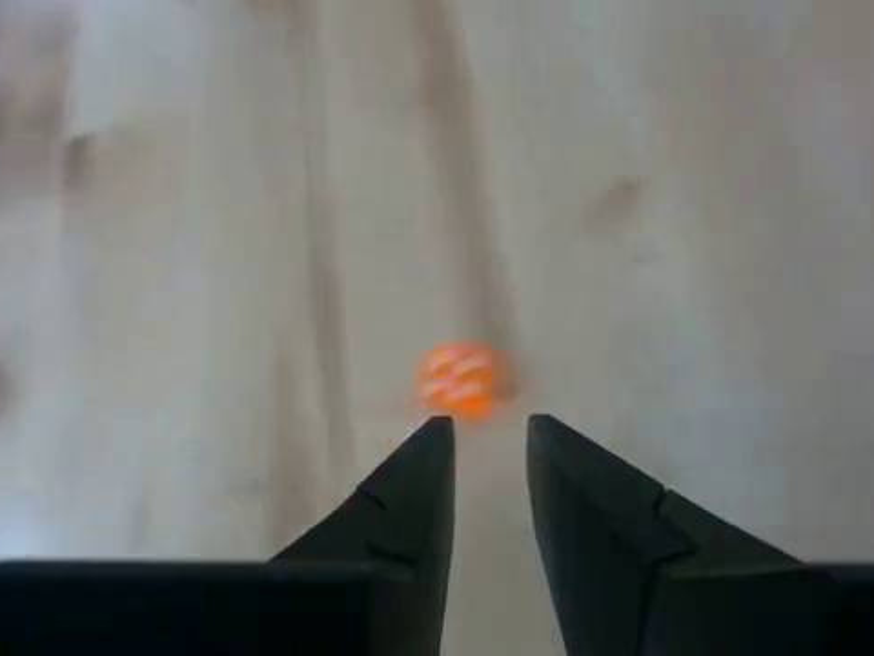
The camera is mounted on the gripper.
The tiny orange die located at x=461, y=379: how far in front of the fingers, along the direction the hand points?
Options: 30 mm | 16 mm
30 mm
